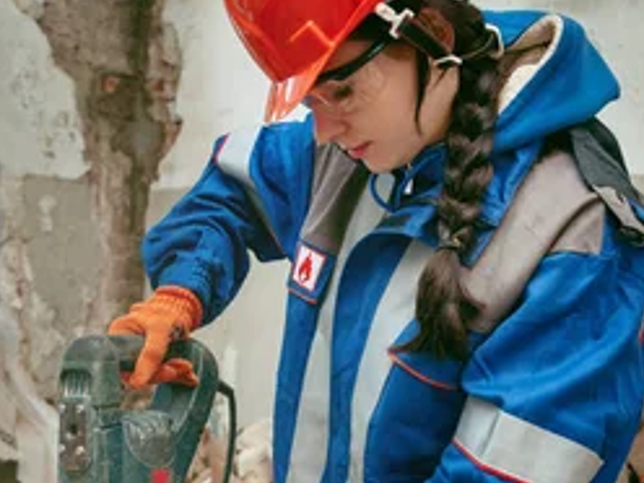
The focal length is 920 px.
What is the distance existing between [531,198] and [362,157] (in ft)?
0.83

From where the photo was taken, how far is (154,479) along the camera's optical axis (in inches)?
54.5

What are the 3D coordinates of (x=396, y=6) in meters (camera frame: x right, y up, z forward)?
(0.10, 0.31, 1.28)

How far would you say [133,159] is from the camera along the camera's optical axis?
4.32m

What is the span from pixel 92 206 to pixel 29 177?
0.35 m

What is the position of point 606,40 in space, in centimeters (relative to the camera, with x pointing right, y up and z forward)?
(102, 71, 339)

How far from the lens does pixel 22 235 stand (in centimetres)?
372

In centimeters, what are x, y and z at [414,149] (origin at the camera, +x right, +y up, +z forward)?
(13, 13, 135)

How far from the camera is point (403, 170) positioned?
139cm

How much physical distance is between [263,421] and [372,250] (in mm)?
2557

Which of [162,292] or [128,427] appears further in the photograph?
[162,292]

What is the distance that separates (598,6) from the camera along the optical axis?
134 inches

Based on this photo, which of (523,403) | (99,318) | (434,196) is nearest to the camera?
(523,403)

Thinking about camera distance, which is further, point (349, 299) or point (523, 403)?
point (349, 299)

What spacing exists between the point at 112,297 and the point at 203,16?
134 cm

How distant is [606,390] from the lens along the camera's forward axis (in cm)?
115

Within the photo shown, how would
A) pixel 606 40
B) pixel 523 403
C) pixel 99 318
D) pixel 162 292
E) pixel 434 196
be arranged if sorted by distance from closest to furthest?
pixel 523 403 → pixel 434 196 → pixel 162 292 → pixel 606 40 → pixel 99 318

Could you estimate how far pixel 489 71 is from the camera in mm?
1321

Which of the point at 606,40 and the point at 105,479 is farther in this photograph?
the point at 606,40

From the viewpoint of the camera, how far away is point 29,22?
383 cm

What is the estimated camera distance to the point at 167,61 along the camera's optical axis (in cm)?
434

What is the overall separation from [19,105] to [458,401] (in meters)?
2.98

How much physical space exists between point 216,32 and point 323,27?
3.10m
